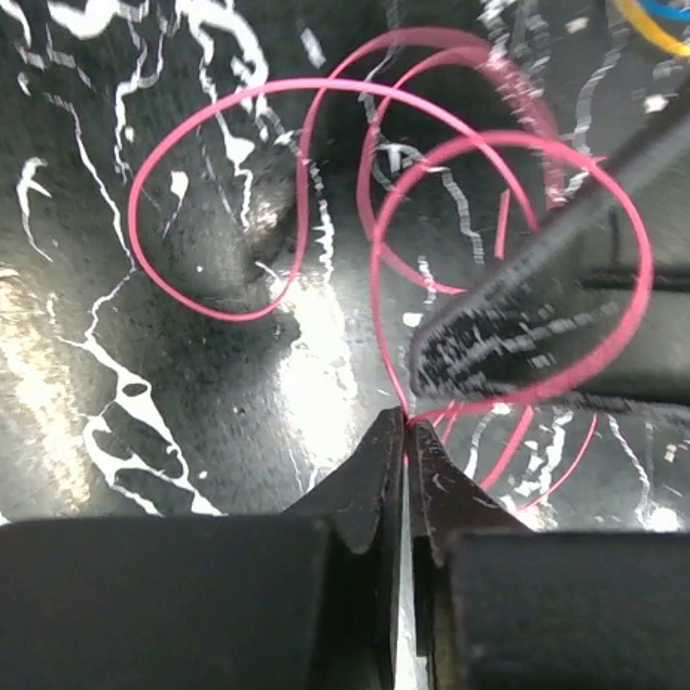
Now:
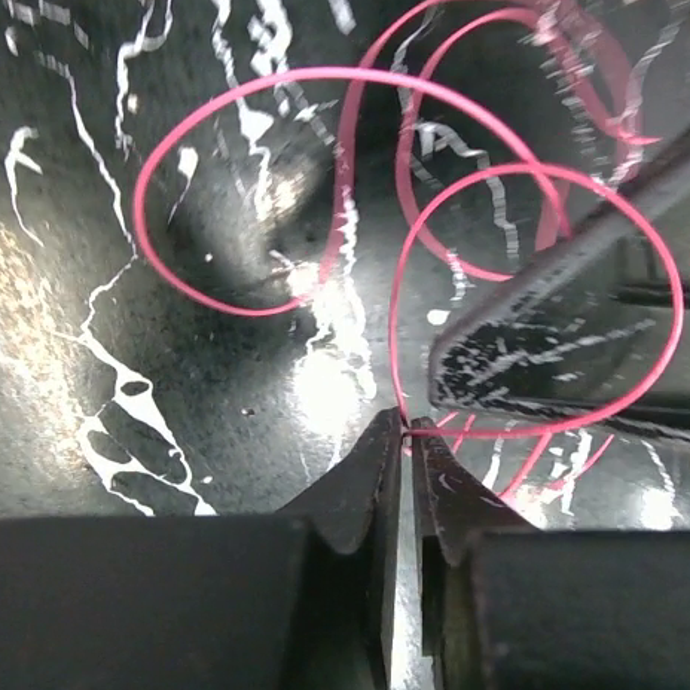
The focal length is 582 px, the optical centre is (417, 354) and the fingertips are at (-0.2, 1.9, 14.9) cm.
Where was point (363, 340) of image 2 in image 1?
[343, 342]
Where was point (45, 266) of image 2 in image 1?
[53, 280]
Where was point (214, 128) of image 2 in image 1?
[202, 154]
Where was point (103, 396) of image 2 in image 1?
[106, 397]
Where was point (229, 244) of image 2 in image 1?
[218, 256]
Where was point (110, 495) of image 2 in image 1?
[113, 490]
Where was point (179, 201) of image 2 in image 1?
[172, 219]
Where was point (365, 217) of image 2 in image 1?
[341, 229]
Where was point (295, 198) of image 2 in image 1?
[276, 214]
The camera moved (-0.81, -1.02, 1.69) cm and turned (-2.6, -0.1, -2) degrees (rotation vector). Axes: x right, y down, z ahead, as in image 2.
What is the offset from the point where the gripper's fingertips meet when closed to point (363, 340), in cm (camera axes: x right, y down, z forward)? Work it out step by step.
In image 1: (343, 342)
Lens distortion: small
With the camera's turn undone = (343, 342) rotated by (2.6, 0.1, 2) degrees = (345, 313)
Disparity in y = 313 - 340 = -27 px
Pixels from centre = 313 - 354 = -41 px
Depth = (focal length * move down - pixels from centre * move ahead) / disparity = (582 * (-1.02) - (-41) * 1.69) / (-27) = (-593.64 - (-69.29)) / (-27) = -524.35 / (-27) = 19.4 cm
Right of the camera = (x - centre x) * depth / focal length = (363 - 417) * 19.4 / 582 = -1.8 cm
Down from the camera = (y - centre y) * depth / focal length = (340 - 354) * 19.4 / 582 = -0.5 cm
Offset = (right, down, depth) - fingertips = (-1.8, -0.5, 19.4) - (-0.2, 1.9, 14.9) = (-1.6, -2.4, 4.5) cm
Is that point where the fingertips would close? no
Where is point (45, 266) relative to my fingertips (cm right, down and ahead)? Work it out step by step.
In image 1: (53, 280)
Lens distortion: small
With the camera's turn undone = (53, 280) rotated by (2.6, 0.1, 2) degrees = (55, 240)
Disparity in y = 240 - 266 = -26 px
Pixels from centre = 240 - 354 = -114 px
Depth = (focal length * move down - pixels from centre * move ahead) / disparity = (582 * (-1.02) - (-114) * 1.69) / (-26) = (-593.64 - (-192.66)) / (-26) = -400.98 / (-26) = 15.4 cm
Right of the camera ~ -10.0 cm
Down from the camera ~ -2.4 cm
Offset = (right, down, depth) - fingertips = (-10.0, -2.4, 15.4) - (-0.2, 1.9, 14.9) = (-9.8, -4.3, 0.5) cm
Is that point where the fingertips would close? no
